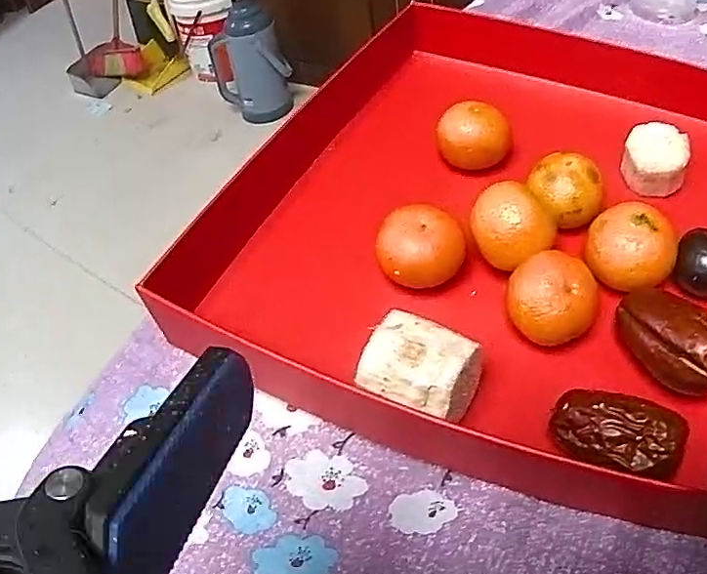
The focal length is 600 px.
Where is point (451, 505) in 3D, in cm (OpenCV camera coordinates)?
(2.8, 7.2, 18.6)

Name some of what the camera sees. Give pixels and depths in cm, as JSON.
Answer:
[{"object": "dark plum", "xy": [706, 264], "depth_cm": 20.1}, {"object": "red tray", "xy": [304, 203], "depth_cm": 27.3}]

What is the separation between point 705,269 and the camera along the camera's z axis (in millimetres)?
202

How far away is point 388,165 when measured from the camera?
0.931ft

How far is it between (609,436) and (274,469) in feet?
0.368

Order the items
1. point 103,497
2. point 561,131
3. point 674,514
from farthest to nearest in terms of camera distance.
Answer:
point 561,131 > point 674,514 > point 103,497

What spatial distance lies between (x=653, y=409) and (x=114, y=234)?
1.559m

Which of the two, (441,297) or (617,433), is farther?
(441,297)

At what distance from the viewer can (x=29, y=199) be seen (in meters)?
1.716

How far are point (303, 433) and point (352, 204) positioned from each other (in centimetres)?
10.8

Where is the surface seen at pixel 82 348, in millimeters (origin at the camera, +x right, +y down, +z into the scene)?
(-639, 165, 1304)

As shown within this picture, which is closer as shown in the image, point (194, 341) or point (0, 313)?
point (194, 341)

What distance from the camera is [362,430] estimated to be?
19.8 cm

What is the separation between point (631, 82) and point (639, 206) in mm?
121

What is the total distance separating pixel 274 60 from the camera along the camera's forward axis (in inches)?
62.89

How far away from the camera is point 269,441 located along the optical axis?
0.696ft

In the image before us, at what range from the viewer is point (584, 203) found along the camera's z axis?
22.8 centimetres

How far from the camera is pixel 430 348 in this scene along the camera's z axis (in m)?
0.178
